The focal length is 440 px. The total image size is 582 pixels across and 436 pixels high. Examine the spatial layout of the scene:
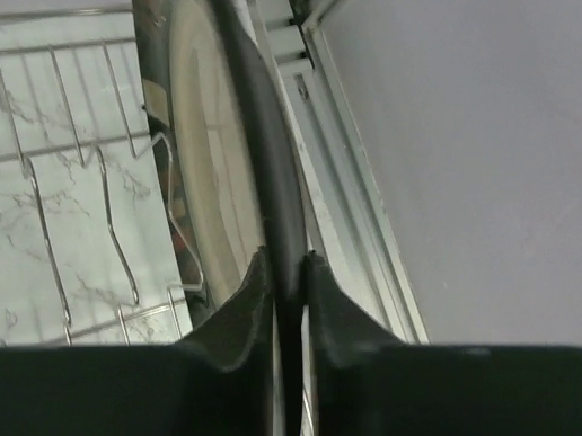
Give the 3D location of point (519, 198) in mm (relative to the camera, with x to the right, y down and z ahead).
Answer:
(143, -12, 272)

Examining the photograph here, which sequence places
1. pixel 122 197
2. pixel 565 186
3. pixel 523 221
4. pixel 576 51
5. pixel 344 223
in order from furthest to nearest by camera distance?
pixel 344 223 → pixel 122 197 → pixel 523 221 → pixel 565 186 → pixel 576 51

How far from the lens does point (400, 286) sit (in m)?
0.392

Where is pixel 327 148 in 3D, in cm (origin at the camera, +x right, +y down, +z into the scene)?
(3.2, -6.1, 38.1)

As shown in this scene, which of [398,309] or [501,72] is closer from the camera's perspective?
[501,72]

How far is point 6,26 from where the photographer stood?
277mm

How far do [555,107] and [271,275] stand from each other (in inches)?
7.77

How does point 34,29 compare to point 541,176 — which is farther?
point 34,29

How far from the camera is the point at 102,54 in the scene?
299 millimetres

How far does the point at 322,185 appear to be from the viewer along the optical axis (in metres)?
0.368

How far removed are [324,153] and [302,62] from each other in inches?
3.25

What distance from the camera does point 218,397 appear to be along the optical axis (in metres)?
0.048

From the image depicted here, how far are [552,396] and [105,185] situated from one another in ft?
0.984

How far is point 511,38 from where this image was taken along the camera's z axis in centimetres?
23.9

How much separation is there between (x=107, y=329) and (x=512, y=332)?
279 mm

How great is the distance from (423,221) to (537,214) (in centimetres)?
10.8

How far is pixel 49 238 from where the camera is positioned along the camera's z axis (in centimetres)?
27.9

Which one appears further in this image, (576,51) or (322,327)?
(576,51)

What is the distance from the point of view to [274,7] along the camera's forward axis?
1.198ft

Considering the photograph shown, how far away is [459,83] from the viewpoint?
0.923 feet

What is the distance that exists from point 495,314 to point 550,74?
0.586 ft

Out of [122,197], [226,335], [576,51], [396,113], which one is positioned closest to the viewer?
[226,335]

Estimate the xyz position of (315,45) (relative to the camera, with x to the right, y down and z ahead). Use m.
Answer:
(0.022, -0.154, 0.388)
